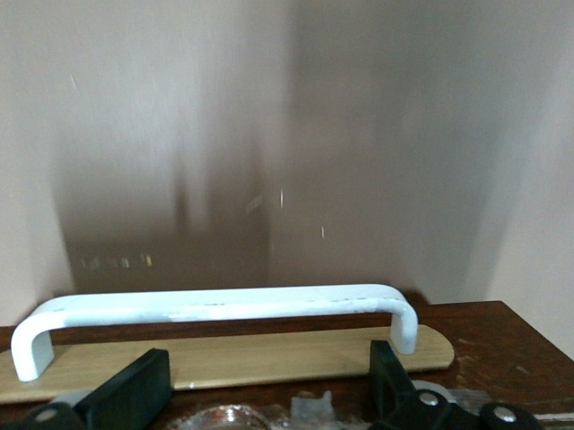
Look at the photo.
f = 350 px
which nearer the handle at (223, 302) or the spot at pixel (430, 345) ... handle at (223, 302)
the spot at pixel (165, 68) depth from viewpoint (centimeters) ... 23.9
farther from viewpoint the spot at pixel (479, 87) vs the spot at pixel (246, 408) ... spot at pixel (479, 87)
depth of the spot at pixel (559, 311) (centimeters) ... 36.8
the spot at pixel (110, 55) camera depth (centimeters) ... 23.2
the spot at pixel (7, 223) observed depth (centimeters) ... 26.5
